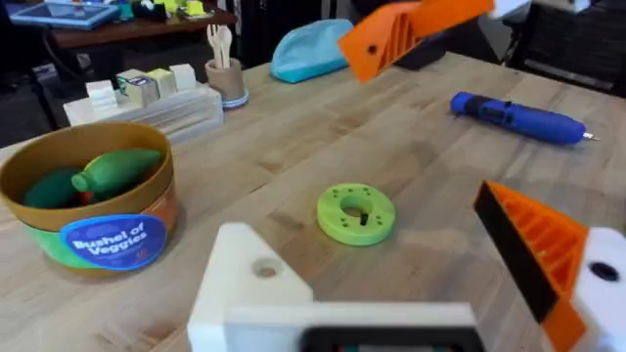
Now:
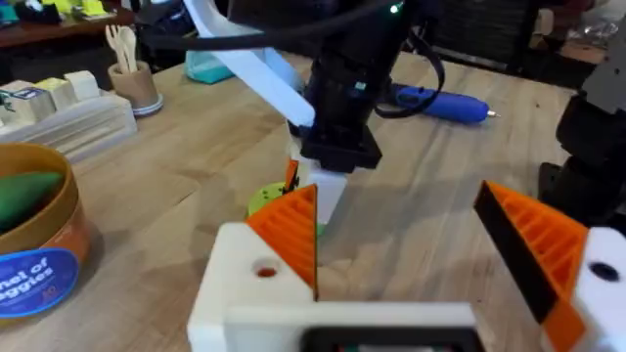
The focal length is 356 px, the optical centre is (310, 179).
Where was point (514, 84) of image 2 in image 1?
[619, 106]
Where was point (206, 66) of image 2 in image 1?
[291, 67]
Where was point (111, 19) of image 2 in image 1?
[209, 18]
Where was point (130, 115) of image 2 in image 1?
[219, 107]
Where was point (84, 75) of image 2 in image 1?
[185, 68]
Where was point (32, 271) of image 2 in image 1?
[131, 232]
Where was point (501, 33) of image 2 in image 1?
[610, 49]
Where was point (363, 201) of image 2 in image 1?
[432, 212]
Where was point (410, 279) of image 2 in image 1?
[475, 297]
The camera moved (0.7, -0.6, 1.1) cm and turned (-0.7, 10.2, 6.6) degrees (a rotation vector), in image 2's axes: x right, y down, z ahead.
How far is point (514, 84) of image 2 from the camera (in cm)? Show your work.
Same point in image 1: (619, 106)
Lens distortion: small
Without the rotation = (619, 106) rotated by (0.7, -10.2, -6.6) degrees = (514, 83)
Disparity in y = 83 − 84 = -1 px, too small to triangulate
Estimated depth ≈ 79.6 cm
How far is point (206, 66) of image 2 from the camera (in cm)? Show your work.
Same point in image 1: (291, 67)
Lens distortion: small
Without the rotation = (291, 67) rotated by (0.7, -10.2, -6.6) degrees = (212, 66)
Disparity in x = 212 − 206 = 6 px, too small to triangulate
Estimated depth ≈ 67.0 cm
